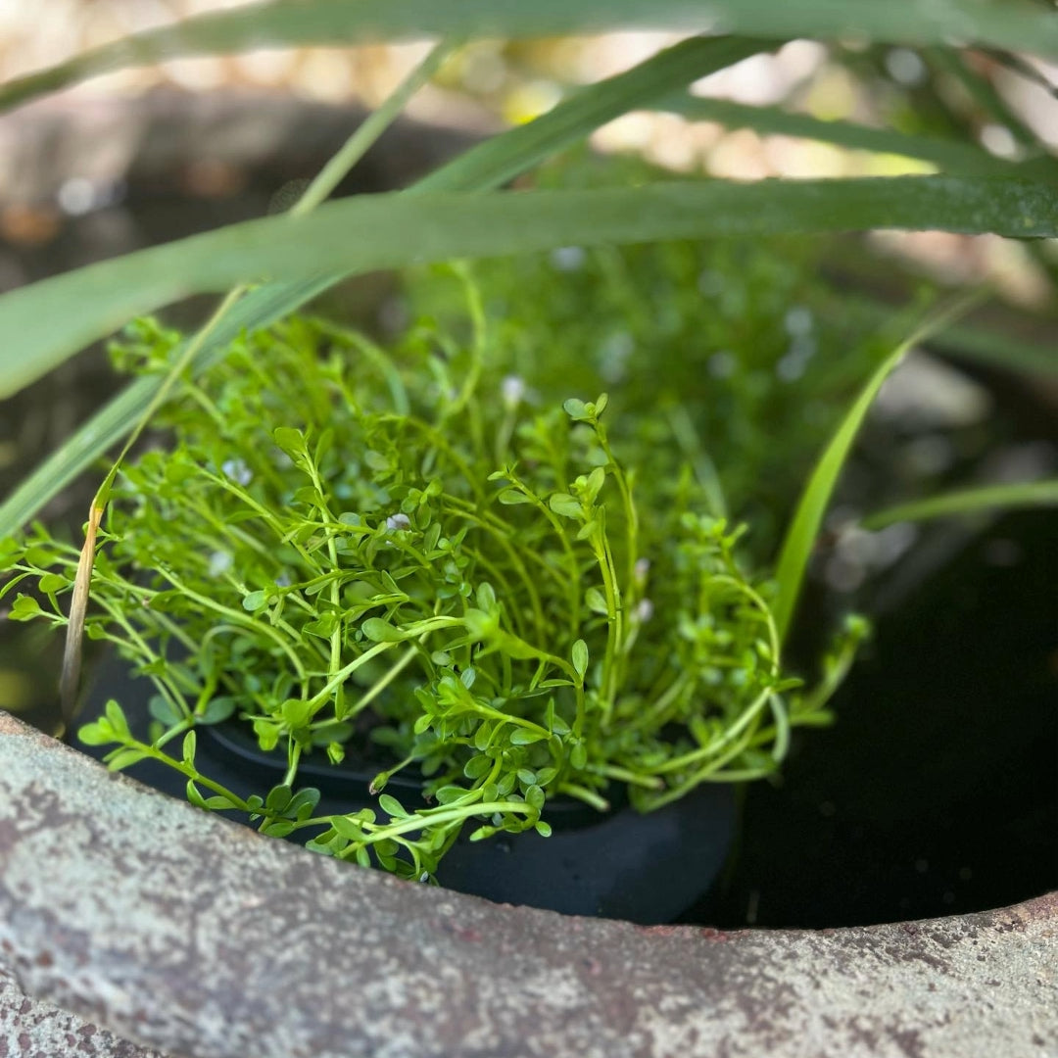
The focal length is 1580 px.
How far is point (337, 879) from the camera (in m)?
0.338
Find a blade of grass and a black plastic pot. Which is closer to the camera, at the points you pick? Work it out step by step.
Blade of grass: pixel (202, 339), depth: about 37.7 cm
Black plastic pot: pixel (493, 865), depth: about 41.8 cm
Depths: 37.7 < 41.8
Closer to the camera: blade of grass
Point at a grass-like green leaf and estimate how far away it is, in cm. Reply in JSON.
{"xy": [590, 110], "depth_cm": 40.5}
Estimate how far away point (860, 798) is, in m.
0.515
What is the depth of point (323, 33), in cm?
33.8
